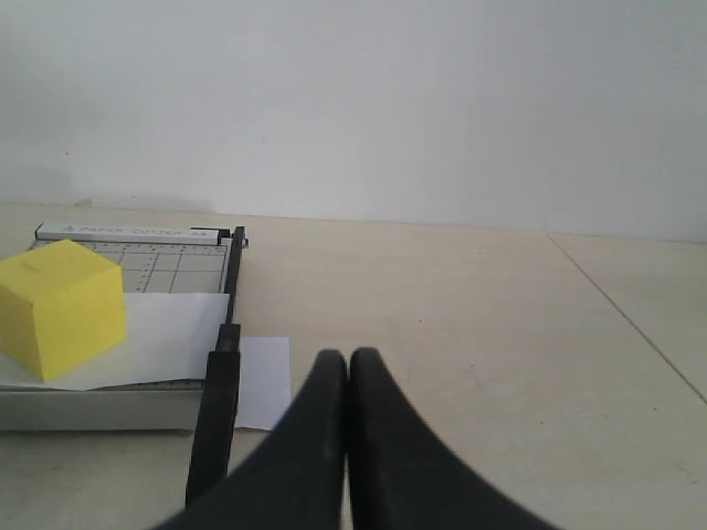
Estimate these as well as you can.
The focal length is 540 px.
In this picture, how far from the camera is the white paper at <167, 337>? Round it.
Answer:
The estimated depth of the white paper at <167, 337> from the camera is 0.40 meters.
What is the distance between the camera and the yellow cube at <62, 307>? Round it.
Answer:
The yellow cube at <62, 307> appears at a camera distance of 0.34 meters.
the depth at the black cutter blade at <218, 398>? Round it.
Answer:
In camera coordinates, the black cutter blade at <218, 398> has a depth of 0.32 meters.
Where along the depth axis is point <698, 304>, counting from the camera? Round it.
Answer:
The camera depth at point <698, 304> is 0.61 meters.
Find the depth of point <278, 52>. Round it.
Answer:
Measured from the camera, point <278, 52> is 0.60 meters away.
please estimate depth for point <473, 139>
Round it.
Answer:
Point <473, 139> sits 0.66 meters from the camera.
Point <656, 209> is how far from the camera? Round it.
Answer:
Point <656, 209> lies at roughly 0.73 meters from the camera.
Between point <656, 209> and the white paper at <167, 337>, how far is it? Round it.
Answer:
Between the white paper at <167, 337> and point <656, 209>, the distance is 0.64 meters.
